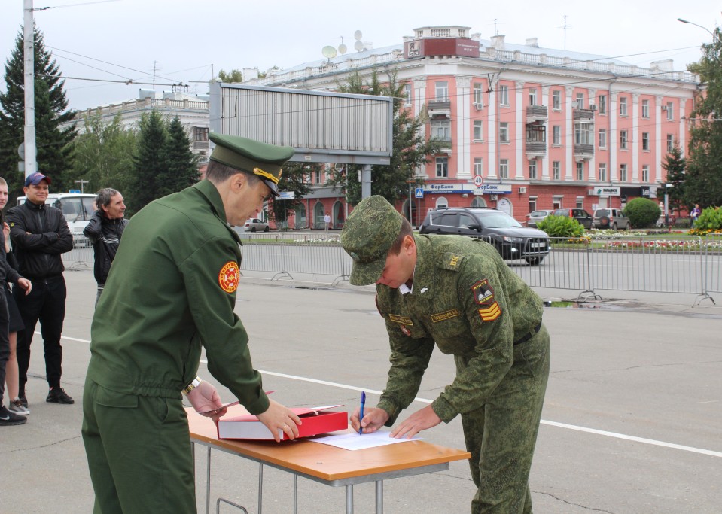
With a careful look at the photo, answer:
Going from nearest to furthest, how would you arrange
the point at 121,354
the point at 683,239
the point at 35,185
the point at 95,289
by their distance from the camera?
the point at 121,354 < the point at 35,185 < the point at 683,239 < the point at 95,289

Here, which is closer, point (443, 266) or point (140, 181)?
point (443, 266)

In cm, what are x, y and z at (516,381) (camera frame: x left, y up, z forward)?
(-61, -49, 335)

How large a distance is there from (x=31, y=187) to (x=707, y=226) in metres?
29.5

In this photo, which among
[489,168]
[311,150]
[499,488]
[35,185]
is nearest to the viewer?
[499,488]

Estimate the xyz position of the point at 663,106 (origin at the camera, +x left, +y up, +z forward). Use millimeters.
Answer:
(-25920, 12895, 73562)

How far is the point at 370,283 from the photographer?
3.03 meters

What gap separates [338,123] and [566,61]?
43.4 meters

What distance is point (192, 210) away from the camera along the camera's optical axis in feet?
9.29

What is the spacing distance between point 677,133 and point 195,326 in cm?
7862

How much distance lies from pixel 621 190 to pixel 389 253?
72132mm

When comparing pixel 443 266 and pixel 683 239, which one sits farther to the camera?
pixel 683 239

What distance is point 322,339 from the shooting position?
11.4 meters

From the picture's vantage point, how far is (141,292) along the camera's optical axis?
108 inches

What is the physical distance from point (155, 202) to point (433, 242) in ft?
3.48

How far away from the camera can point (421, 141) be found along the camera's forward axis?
5822 cm

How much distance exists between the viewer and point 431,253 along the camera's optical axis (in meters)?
3.22

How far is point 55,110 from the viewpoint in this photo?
6181 centimetres

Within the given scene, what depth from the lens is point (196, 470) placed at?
18.6 feet

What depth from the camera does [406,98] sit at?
6097cm

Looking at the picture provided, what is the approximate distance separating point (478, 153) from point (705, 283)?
49.0m

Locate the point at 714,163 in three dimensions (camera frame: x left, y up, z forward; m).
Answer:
(-24.15, 6.37, 58.62)

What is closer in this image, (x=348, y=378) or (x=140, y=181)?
(x=348, y=378)
